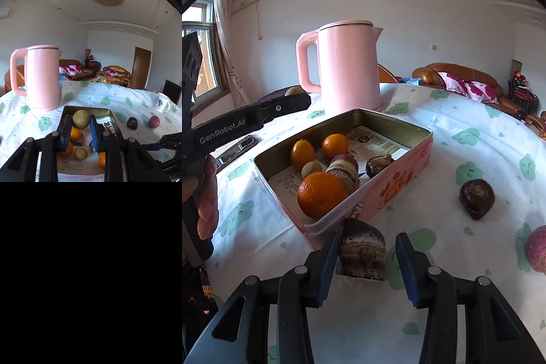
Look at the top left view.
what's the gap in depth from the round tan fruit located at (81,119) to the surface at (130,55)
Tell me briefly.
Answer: Close to 3.61 m.
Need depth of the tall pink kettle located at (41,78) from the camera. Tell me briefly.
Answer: Maybe 0.24 m.
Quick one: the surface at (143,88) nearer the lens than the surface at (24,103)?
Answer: No
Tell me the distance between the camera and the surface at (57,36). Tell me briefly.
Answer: The camera is 2.49 m from the surface at (57,36).
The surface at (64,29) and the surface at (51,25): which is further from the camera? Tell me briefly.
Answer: My answer is the surface at (64,29).
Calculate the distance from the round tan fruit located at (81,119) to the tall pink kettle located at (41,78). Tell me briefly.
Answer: They're about 0.21 m apart.
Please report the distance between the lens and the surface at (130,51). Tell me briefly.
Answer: 3.65 m from the camera.
